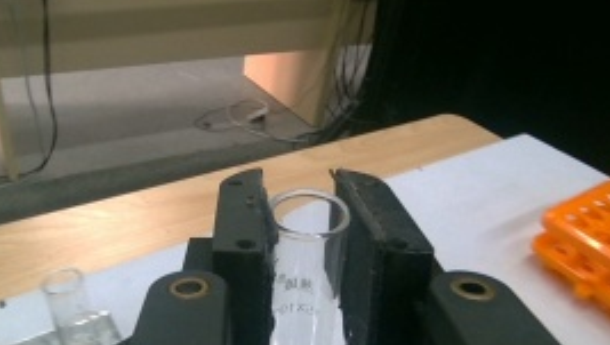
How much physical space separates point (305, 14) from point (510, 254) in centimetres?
152.3

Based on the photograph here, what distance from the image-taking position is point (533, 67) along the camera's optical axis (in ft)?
4.218

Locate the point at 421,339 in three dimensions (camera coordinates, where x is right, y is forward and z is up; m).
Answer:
(0.019, 0.082, -0.027)

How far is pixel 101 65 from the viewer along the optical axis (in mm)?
1472

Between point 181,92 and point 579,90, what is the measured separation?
152.0cm

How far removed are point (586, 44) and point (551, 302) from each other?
0.971m

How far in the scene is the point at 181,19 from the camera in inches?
61.09

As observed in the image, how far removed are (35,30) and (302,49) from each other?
935mm

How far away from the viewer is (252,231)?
8.6cm

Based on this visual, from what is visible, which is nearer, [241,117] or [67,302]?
[67,302]

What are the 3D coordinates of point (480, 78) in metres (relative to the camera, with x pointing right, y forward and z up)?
(0.466, 1.413, 0.249)

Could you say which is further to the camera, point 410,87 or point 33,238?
point 410,87

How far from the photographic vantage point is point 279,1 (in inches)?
67.75

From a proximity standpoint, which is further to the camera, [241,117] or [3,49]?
[241,117]

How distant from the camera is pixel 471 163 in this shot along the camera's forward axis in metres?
0.558

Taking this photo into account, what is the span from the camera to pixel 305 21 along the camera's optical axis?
1826 mm

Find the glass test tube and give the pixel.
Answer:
(302, 309)

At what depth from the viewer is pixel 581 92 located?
1199 mm
